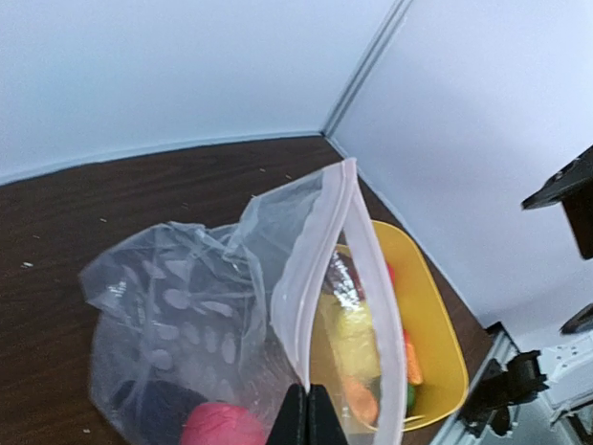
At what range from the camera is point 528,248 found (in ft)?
1.902

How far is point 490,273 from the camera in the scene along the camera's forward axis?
65.9 cm

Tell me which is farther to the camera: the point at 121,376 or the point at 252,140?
the point at 252,140

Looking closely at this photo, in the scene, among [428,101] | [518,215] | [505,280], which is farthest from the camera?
[428,101]

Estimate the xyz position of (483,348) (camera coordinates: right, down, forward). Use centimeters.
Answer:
(41.3, 27.7, 59.1)

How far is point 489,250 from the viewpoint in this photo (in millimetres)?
653

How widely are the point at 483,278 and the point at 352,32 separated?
2.174 ft

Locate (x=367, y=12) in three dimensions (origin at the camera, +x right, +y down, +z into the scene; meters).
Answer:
(0.164, -0.494, 0.637)

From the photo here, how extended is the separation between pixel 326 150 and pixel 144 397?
72.7cm

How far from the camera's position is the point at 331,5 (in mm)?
569

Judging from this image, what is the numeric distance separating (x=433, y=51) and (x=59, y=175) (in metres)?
0.820

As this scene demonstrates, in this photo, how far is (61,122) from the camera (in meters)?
0.421

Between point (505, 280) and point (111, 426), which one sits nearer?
point (111, 426)

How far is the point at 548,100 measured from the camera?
0.484 metres

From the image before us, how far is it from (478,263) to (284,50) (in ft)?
2.131

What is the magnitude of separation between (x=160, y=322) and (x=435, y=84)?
73.3 centimetres

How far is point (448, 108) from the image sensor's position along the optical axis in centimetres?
65.7

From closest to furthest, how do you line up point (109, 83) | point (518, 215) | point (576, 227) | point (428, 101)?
point (576, 227), point (109, 83), point (518, 215), point (428, 101)

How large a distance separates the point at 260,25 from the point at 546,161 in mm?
629

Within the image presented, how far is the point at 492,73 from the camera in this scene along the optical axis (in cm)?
55.7

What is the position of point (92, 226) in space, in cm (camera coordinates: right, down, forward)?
(-31.0, 0.4, 42.3)

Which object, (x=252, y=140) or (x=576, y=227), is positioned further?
(x=252, y=140)

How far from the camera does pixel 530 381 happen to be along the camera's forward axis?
393 millimetres
